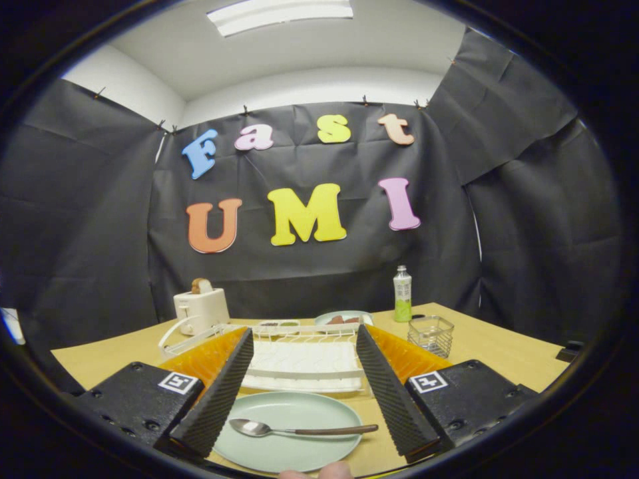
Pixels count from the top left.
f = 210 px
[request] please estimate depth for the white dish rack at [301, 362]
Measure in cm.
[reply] Approx. 37.7 cm.
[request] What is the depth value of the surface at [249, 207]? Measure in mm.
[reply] Approx. 1031 mm.
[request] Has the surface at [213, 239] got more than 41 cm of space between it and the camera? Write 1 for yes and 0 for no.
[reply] 1
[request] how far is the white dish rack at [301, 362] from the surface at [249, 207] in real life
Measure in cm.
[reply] Approx. 87.2 cm.
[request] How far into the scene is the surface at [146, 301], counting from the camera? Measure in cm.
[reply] Approx. 83.1 cm.
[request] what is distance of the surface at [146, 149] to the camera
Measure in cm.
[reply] Approx. 90.0 cm.
